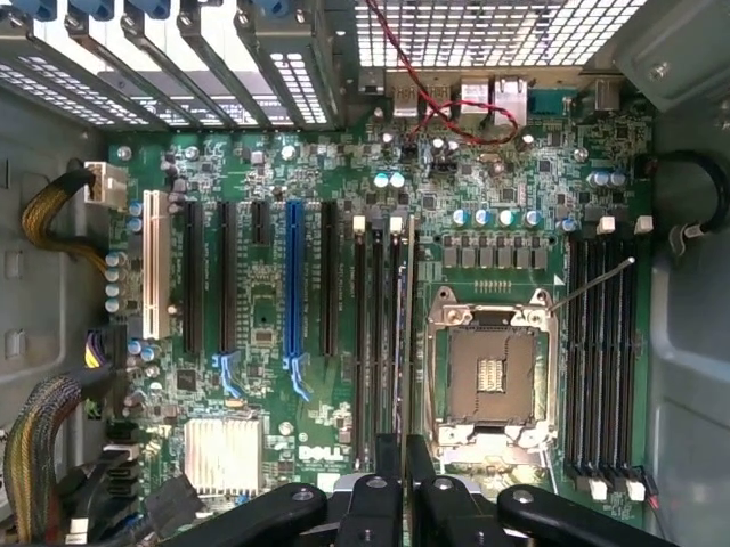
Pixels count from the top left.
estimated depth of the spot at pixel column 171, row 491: 228 millimeters
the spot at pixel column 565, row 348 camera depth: 263 millimeters
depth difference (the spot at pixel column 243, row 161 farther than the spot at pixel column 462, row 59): 52 millimeters
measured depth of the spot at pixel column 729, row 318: 206 millimeters
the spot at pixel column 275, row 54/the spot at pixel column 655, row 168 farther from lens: the spot at pixel column 655, row 168
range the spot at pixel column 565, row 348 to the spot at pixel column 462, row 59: 170 millimeters
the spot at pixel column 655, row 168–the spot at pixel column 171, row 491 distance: 315 millimeters
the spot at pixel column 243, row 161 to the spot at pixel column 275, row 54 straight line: 106 millimeters
